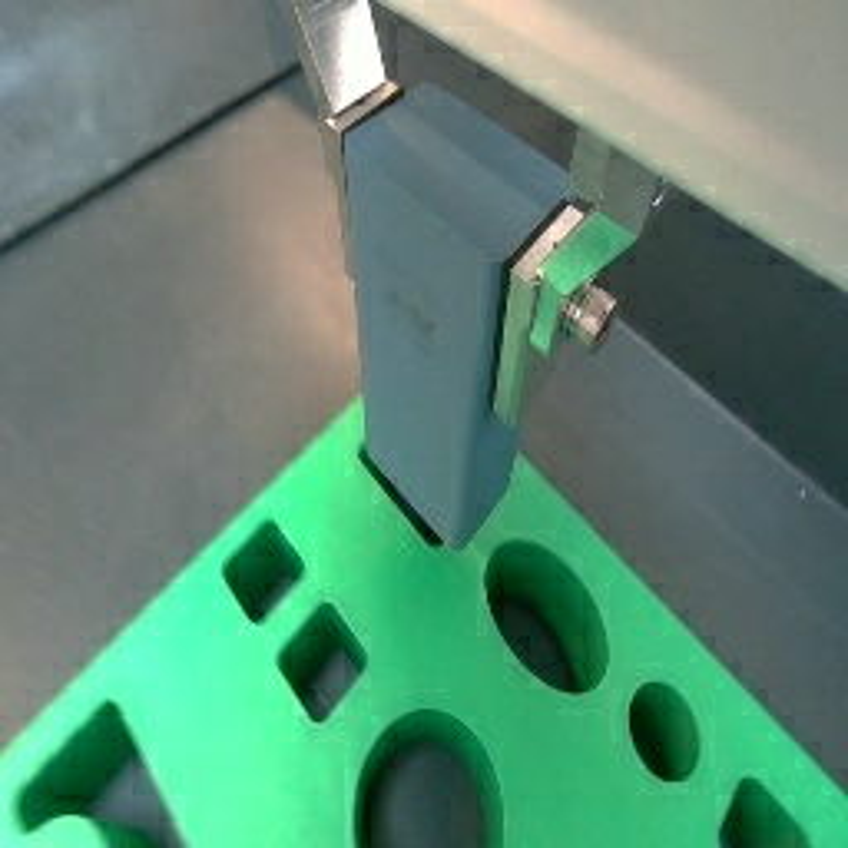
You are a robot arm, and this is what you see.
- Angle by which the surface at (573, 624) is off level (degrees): 89 degrees
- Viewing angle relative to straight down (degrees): 34 degrees
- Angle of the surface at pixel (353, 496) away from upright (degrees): 89 degrees
